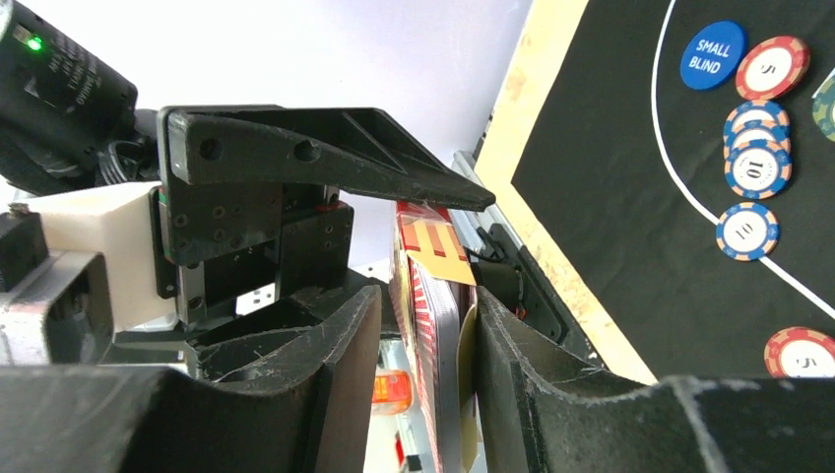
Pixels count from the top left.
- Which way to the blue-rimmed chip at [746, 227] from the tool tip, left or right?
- Pretty sure it's right.
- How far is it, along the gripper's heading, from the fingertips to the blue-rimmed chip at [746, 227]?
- Roughly 12.3 centimetres.
